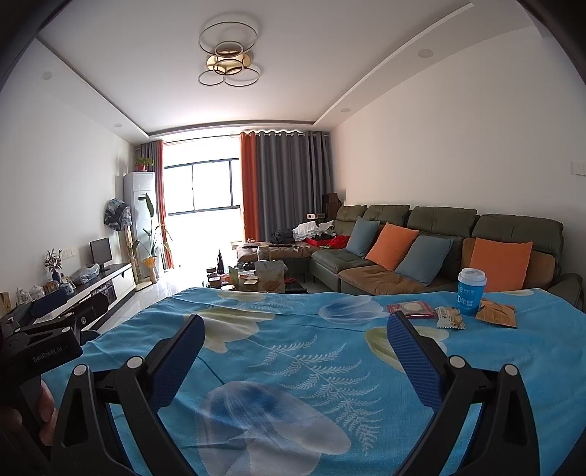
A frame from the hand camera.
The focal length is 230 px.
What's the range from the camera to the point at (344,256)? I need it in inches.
Depth: 86.4 in.

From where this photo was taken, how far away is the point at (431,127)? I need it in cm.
Approximately 157.5 cm.

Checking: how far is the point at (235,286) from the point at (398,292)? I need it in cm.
94.2 cm or so.

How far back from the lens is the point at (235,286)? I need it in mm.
The point at (235,286) sits about 1205 mm away.

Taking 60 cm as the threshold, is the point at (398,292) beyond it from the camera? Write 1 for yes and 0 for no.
1

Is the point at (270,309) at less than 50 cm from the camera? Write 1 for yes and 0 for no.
1

